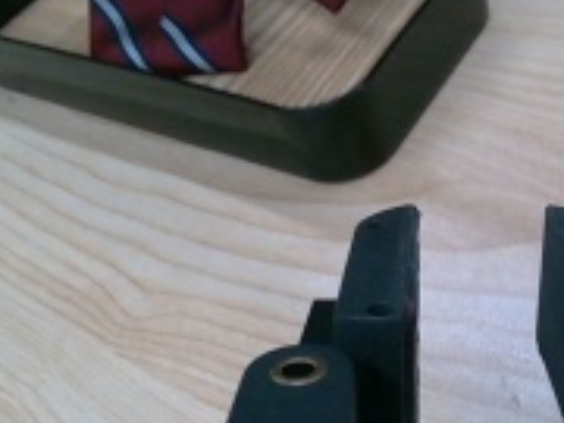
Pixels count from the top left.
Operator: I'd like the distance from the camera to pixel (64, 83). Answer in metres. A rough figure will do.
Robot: 0.26
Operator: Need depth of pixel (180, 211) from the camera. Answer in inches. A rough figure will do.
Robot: 9
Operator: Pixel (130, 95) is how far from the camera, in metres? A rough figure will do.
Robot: 0.23
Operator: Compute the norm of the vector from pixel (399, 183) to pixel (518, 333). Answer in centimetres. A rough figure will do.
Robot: 6
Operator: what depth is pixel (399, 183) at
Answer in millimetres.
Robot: 193
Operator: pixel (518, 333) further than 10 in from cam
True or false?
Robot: false
